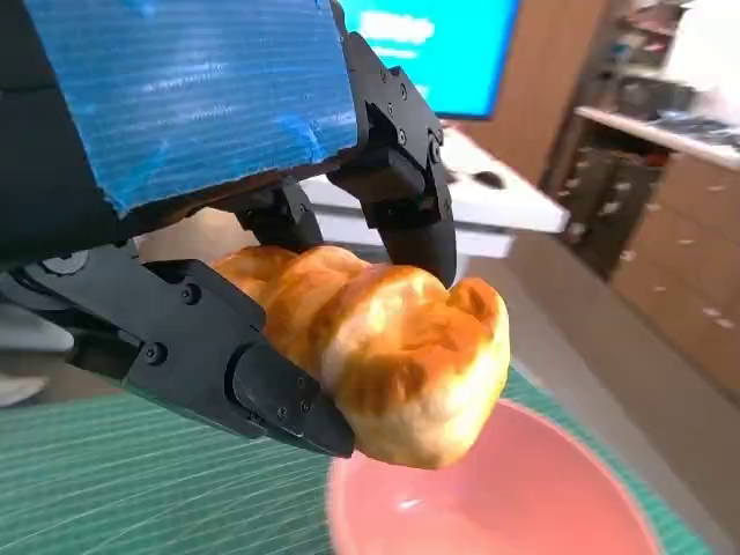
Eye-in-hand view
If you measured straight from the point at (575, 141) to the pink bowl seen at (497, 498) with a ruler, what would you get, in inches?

approximately 118.5 inches

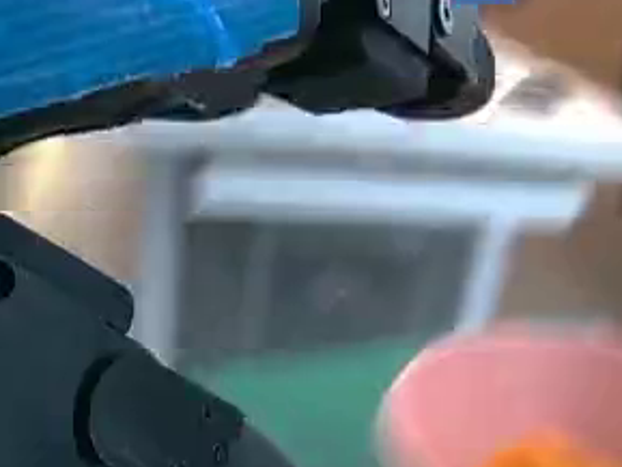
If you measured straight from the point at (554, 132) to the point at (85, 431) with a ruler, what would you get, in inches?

approximately 42.5 inches

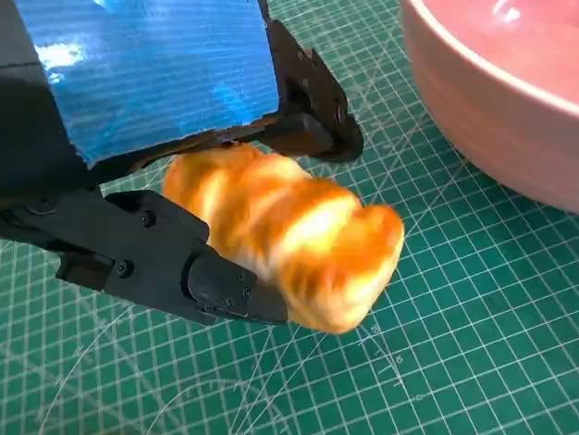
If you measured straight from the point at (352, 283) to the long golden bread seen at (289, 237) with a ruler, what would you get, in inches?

approximately 1.1 inches

